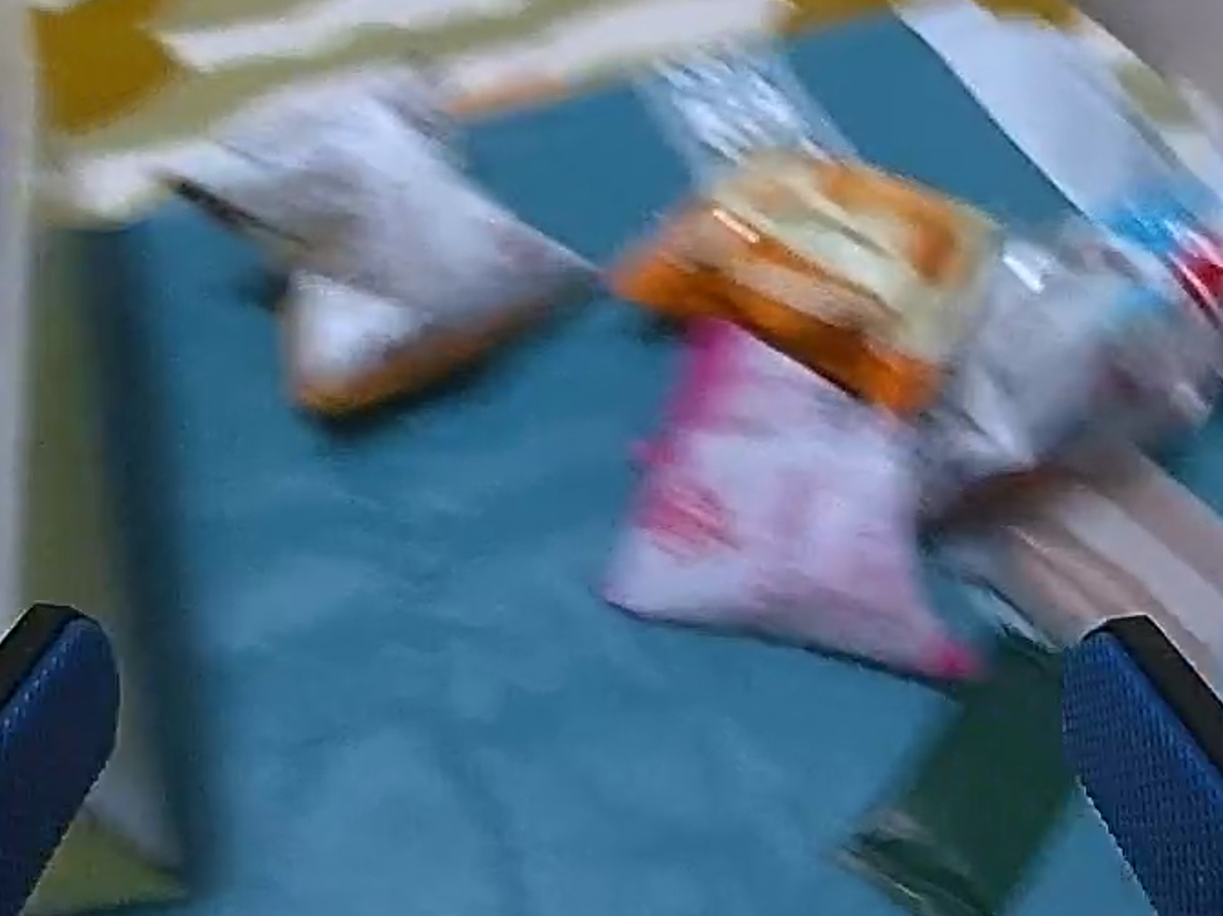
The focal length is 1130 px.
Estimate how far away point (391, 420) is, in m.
0.410
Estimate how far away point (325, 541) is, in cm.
37.8
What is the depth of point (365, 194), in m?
0.374
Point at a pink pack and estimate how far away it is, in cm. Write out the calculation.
Location: (782, 489)
Opposite edges: (786, 639), (839, 389)
Size in the image = √((839 − 786)² + (639 − 389)²) = 256 px
Actual size ≈ 8.0 cm
Distance = focal length × actual size ÷ size in the image = 1130 × 8.0 ÷ 256 = 35.3 cm
